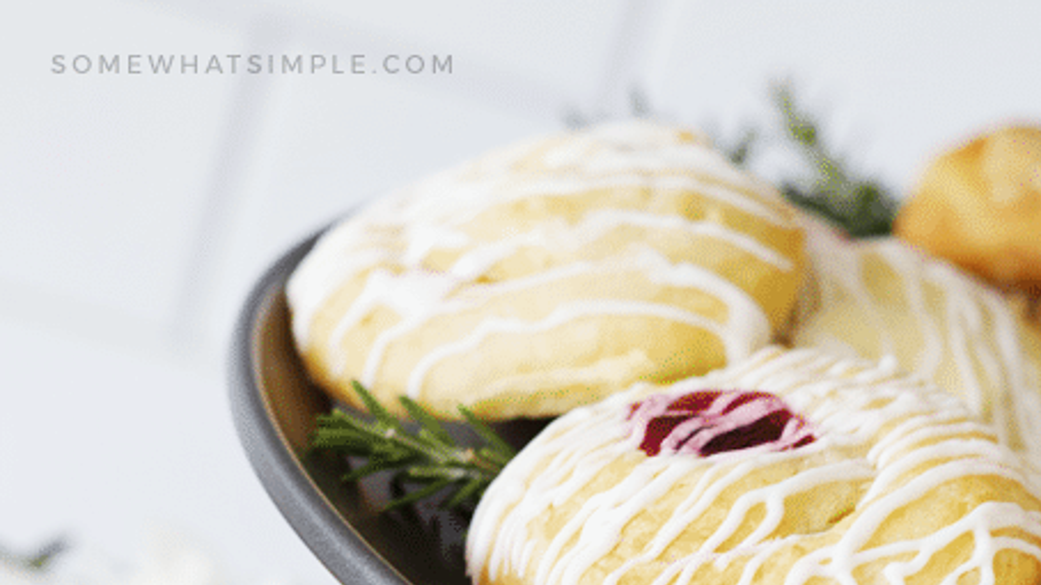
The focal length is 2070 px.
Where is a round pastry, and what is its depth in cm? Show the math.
Position in the image: (753, 533)
Endpoints: (468, 565), (1037, 505)
Size in the image = √((1037 − 468)² + (565 − 505)²) = 572 px
Physical size ≈ 8.5 cm
Depth = focal length × physical size ÷ size in the image = 2070 × 8.5 ÷ 572 = 30.8 cm
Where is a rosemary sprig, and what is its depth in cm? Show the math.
Position in the image: (416, 450)
Endpoints: (315, 427), (501, 471)
Size in the image = √((501 − 315)² + (471 − 427)²) = 191 px
Physical size ≈ 3.0 cm
Depth = focal length × physical size ÷ size in the image = 2070 × 3.0 ÷ 191 = 32.5 cm
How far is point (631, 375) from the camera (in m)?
0.33
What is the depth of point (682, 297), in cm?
33.7
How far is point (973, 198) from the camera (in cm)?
47.0
